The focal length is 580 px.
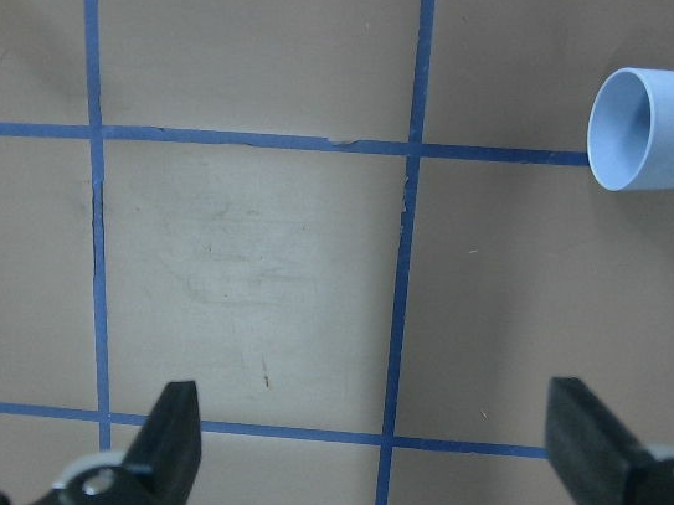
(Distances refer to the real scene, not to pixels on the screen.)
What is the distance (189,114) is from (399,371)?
25.7cm

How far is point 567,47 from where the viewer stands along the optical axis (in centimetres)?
40.8

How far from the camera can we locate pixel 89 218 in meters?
0.451

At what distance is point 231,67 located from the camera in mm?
421

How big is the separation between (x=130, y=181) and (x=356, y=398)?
9.75 inches

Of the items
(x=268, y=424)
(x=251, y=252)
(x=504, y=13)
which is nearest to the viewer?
(x=504, y=13)

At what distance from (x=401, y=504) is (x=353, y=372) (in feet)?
0.416

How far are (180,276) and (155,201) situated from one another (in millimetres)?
61

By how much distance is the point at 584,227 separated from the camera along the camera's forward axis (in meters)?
0.435

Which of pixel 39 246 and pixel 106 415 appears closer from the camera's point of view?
pixel 39 246

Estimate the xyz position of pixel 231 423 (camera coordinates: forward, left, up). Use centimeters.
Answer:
(48.5, 8.8, -14.3)

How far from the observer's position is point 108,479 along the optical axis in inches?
3.92

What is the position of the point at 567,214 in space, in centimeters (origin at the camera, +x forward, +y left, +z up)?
(43.4, -17.2, 2.9)

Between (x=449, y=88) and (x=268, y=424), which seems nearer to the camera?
(x=449, y=88)

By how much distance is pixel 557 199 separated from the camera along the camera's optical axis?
0.432m

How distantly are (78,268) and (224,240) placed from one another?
0.396 ft

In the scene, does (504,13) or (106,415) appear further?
(106,415)

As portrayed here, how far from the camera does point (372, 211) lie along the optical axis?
439mm

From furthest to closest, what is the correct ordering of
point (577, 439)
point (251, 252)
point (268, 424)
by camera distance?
point (268, 424) > point (251, 252) > point (577, 439)

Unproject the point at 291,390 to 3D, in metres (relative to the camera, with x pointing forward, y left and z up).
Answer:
(0.475, 0.038, -0.113)

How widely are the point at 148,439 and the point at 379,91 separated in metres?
0.348

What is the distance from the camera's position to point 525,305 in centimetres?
45.0

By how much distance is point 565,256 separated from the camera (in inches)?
17.34
